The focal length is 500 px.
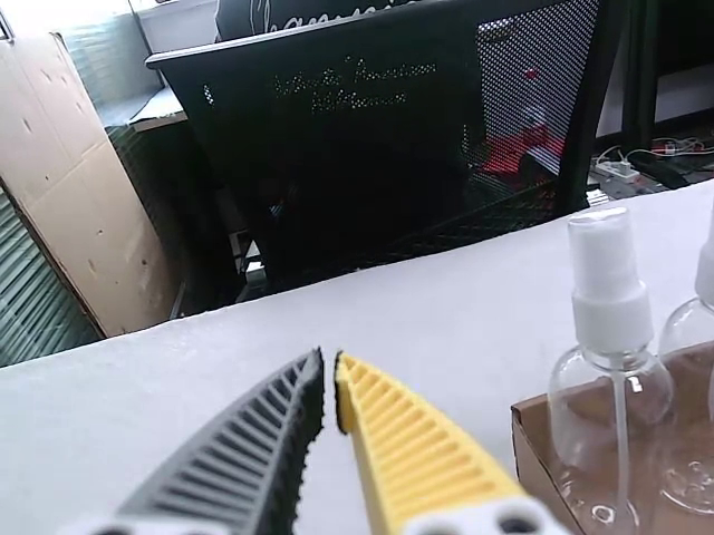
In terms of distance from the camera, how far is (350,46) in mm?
457

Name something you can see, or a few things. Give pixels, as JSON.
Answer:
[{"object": "black mesh chair", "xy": [391, 134]}]

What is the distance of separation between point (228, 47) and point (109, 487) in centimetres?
35.4

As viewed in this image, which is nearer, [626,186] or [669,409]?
[669,409]

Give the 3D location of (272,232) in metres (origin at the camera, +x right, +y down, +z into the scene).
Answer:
(-0.102, -0.045, 0.605)

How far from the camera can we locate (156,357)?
392mm

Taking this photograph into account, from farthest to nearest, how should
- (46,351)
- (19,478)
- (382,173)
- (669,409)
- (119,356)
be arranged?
(46,351) → (382,173) → (119,356) → (19,478) → (669,409)

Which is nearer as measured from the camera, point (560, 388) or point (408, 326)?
point (560, 388)

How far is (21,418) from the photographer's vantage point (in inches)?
14.22

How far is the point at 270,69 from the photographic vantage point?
46.3 centimetres

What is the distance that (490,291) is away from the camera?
0.383 meters

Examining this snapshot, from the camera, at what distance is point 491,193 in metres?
0.608

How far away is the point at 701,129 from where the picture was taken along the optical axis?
71.73 inches

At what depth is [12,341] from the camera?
0.801 metres

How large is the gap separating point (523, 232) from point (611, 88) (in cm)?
159.2

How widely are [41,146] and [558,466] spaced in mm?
947

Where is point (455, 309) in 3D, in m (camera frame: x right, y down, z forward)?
(0.073, 0.030, 0.374)

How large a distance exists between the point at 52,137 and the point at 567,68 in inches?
33.32
